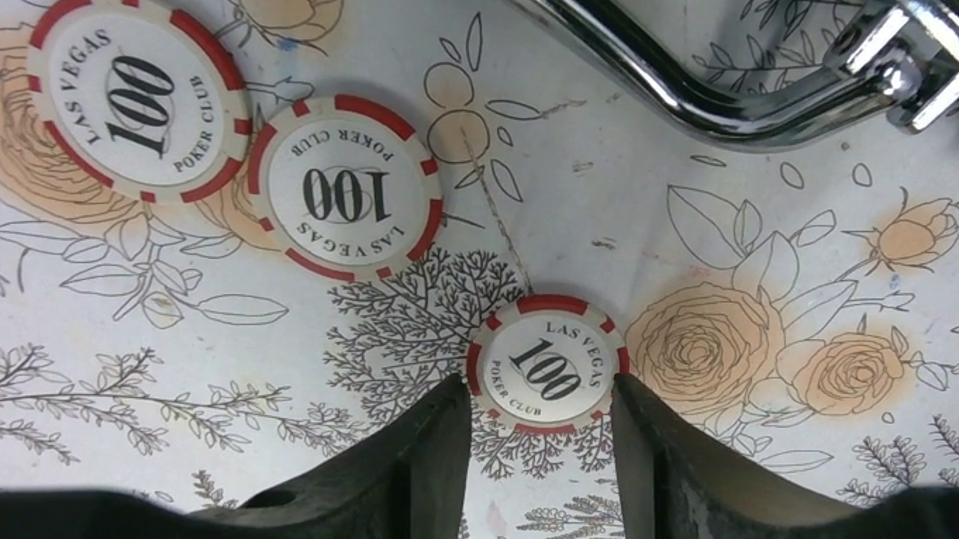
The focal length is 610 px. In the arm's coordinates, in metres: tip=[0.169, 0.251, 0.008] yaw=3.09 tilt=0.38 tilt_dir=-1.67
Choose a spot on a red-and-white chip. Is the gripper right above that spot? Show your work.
Red-and-white chip: pixel (133, 76)
Going straight down, the gripper lands at: (540, 380)
Error right in the picture ≈ -0.077 m
Error up in the picture ≈ 0.073 m
Picture right, in the arm's axes = (cos(yaw), sin(yaw)) = (cos(3.09), sin(3.09)) = (-0.999, 0.052)
Picture up, in the arm's axes = (-sin(yaw), cos(yaw)) = (-0.052, -0.999)
Move = error right × picture right + error up × picture up = -0.077 × (-0.999, 0.052) + 0.073 × (-0.052, -0.999) = (0.073, -0.077) m
New position = tip + move = (0.169, 0.251) + (0.073, -0.077) = (0.242, 0.174) m
Length of the move = √(0.073² + (-0.077)²) = 0.106 m
Lined up (within 0.02 m)? 0.106 ≥ 0.02, so no
